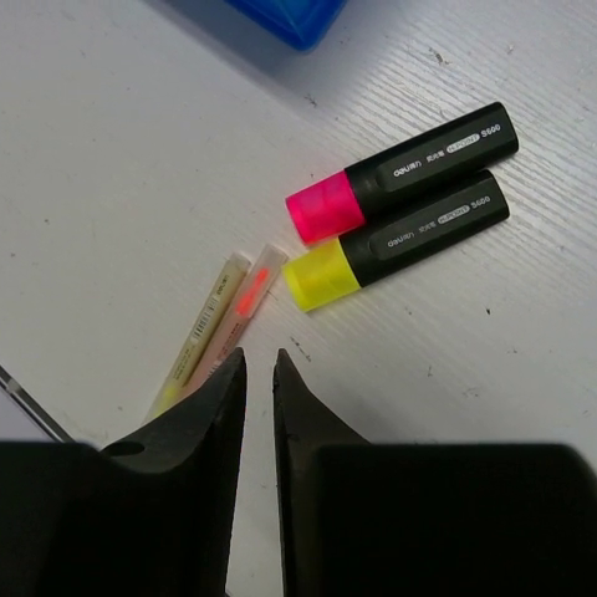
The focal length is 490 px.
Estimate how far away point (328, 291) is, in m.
0.23
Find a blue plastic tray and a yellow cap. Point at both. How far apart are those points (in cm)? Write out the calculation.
Blue plastic tray: at (297, 21), depth ~ 21.6 cm
Yellow cap: at (320, 276), depth ~ 23.1 cm
Difference in the image plane ~ 11.4 cm
Depth difference = 23.1 - 21.6 = 1.5 cm
Total distance = sqrt(difference in the image plane**2 + depth difference**2) = sqrt(11.4**2 + 1.5**2) = 11.5 cm
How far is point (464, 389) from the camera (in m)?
0.23
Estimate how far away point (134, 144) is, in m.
0.28
